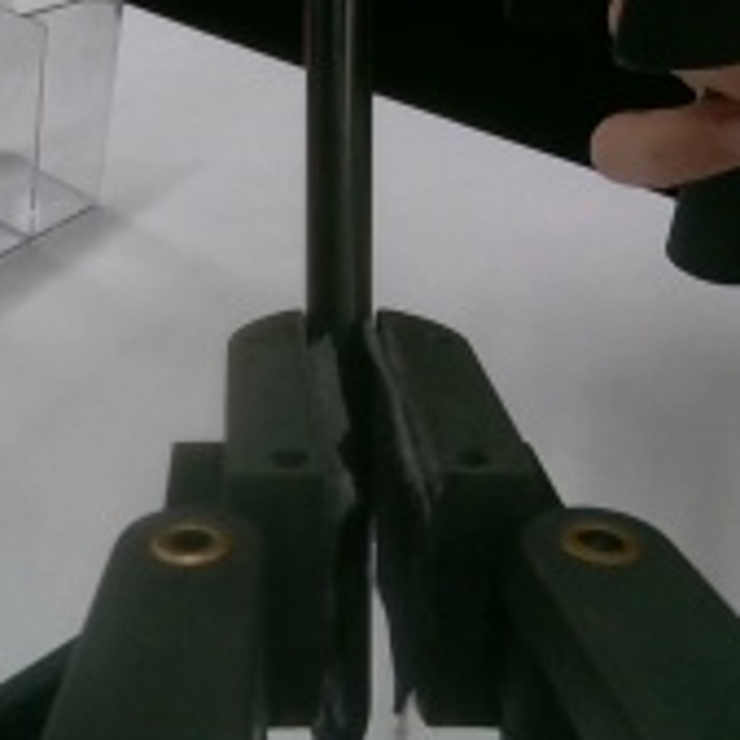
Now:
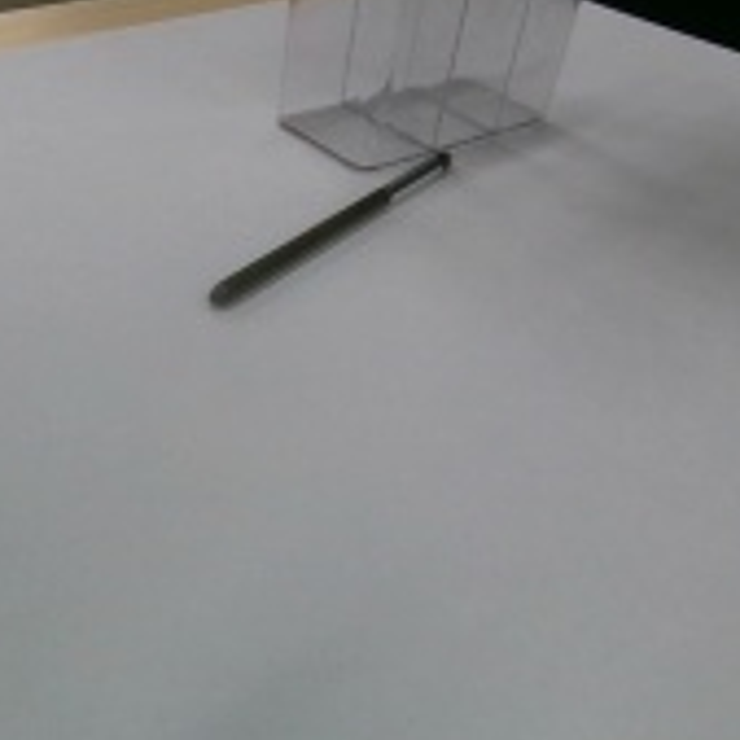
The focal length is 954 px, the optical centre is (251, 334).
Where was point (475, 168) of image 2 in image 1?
[4, 302]
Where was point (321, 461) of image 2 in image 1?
out of view
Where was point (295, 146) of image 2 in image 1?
out of view
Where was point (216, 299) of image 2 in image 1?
out of view
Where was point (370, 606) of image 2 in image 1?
out of view
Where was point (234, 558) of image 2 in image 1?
out of view
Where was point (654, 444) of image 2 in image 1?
out of view
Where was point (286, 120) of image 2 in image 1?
out of view
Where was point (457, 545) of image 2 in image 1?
out of view
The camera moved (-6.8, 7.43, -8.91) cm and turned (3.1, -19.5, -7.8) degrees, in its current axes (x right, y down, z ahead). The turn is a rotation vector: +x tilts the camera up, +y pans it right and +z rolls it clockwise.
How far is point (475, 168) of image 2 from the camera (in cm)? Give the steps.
Same point in image 1: (4, 302)
Lens distortion: small
Without the rotation = (4, 302) rotated by (-3.1, 19.5, 7.8) degrees = (336, 344)
Parallax in y = 344 - 168 = 176 px
Pixels from centre = 344 - 334 = 10 px
Depth = (focal length × move down - pixels from centre × move ahead) / parallax = (954 × 7.43 - 10 × (-8.91)) / 176 = (7088.22 - (-89.1)) / 176 = 7177.32 / 176 = 40.8 cm
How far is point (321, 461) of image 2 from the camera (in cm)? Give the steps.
Same point in image 1: out of view, so can't triangulate
Depth by eye ≈ 25.1 cm
